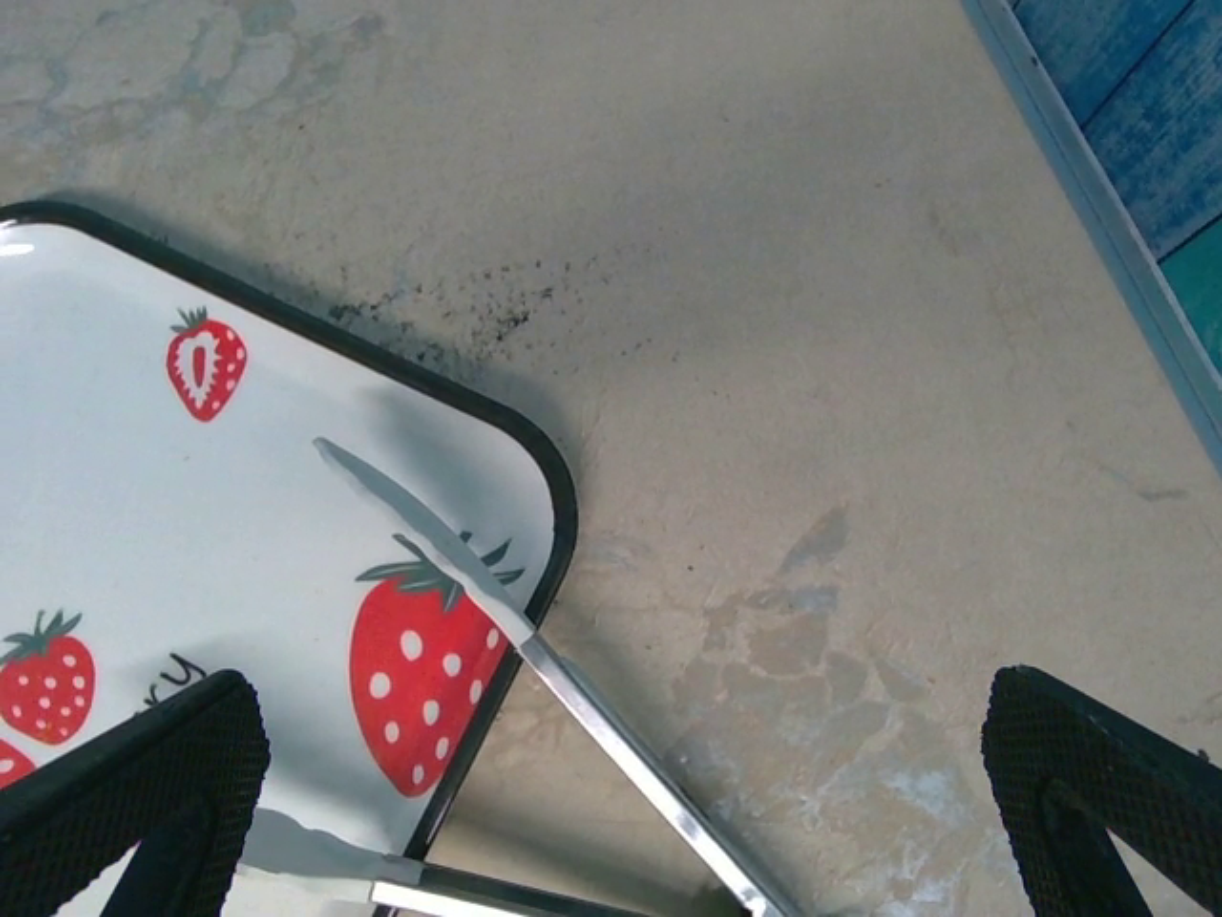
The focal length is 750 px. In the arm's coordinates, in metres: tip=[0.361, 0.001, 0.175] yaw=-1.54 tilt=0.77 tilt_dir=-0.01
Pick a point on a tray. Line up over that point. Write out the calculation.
Tray: pixel (193, 518)
Going straight down, the gripper lands at: (607, 688)
Gap right in the image ≈ -0.149 m
Gap up in the image ≈ 0.058 m
Image right, in the arm's axes = (cos(yaw), sin(yaw)) = (cos(-1.54), sin(-1.54)) = (0.031, -1.000)
Image up, in the arm's axes = (-sin(yaw), cos(yaw)) = (1.000, 0.031)
Move = gap right × image right + gap up × image up = -0.149 × (0.031, -1.000) + 0.058 × (1.000, 0.031) = (0.053, 0.151) m
Goal = tip + move = (0.361, 0.001) + (0.053, 0.151) = (0.414, 0.152) m
Distance to move = √(0.053² + 0.151²) = 0.160 m
Lined up to begin with (within 0.02 m)? 0.160 ≥ 0.02, so no
